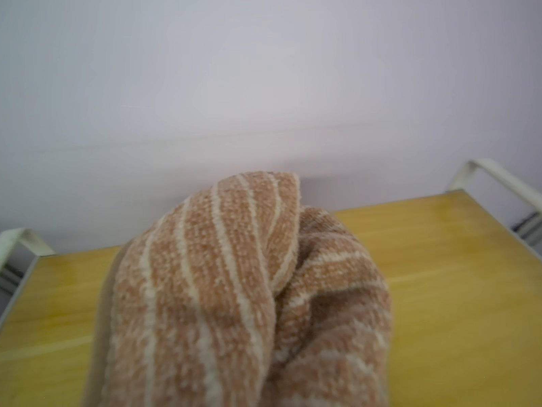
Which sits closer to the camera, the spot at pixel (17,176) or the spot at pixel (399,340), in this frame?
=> The spot at pixel (399,340).
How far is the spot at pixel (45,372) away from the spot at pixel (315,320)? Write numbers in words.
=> Five inches.
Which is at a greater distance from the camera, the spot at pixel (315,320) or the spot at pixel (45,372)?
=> The spot at pixel (45,372).
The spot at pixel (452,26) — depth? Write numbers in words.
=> Eleven inches.
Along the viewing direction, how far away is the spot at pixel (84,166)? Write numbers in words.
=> Thirteen inches.
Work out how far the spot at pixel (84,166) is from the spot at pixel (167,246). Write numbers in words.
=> Fifteen inches.
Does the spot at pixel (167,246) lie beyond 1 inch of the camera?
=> Yep.
